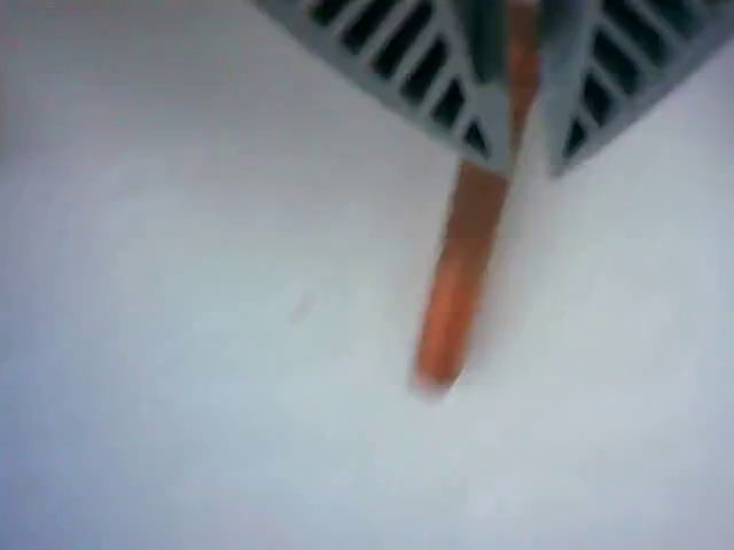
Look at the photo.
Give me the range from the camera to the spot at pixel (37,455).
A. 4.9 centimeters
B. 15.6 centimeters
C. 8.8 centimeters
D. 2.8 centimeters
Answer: B
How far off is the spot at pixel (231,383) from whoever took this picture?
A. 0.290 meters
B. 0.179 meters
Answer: B
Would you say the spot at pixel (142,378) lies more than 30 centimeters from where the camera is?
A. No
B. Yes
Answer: A
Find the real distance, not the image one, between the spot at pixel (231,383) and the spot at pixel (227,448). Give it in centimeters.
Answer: 2.1 centimeters
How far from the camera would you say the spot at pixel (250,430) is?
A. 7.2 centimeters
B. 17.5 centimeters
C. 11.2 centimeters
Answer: B
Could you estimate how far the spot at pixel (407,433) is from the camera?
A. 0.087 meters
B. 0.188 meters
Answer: B
